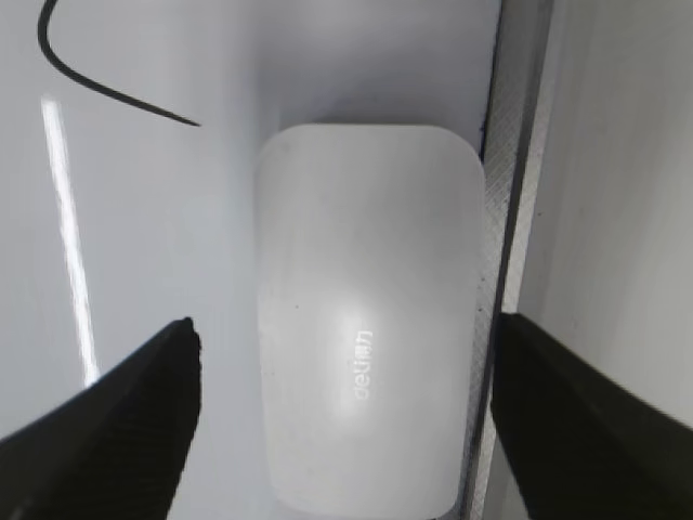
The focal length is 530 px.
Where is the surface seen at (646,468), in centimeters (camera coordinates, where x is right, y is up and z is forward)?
(3.6, -2.8, 6.5)

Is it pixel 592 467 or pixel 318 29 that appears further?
pixel 318 29

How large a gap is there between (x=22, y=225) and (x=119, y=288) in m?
0.042

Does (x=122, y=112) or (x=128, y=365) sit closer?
(x=128, y=365)

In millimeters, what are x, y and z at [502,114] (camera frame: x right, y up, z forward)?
(49, 40, 168)

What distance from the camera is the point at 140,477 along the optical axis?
90 mm

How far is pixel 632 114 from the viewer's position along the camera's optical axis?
16.5cm

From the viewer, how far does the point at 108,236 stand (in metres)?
0.196

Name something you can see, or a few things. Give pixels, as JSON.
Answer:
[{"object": "eraser", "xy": [367, 313]}]

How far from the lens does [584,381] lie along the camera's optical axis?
8.8cm

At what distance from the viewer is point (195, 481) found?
23.3 cm

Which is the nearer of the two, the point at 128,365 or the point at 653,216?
the point at 128,365

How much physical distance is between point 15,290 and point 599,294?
218 millimetres

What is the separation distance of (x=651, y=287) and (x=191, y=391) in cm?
15.6

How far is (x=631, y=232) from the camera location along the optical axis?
0.178 meters

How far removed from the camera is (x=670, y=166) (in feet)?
0.556

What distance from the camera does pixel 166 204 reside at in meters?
0.189
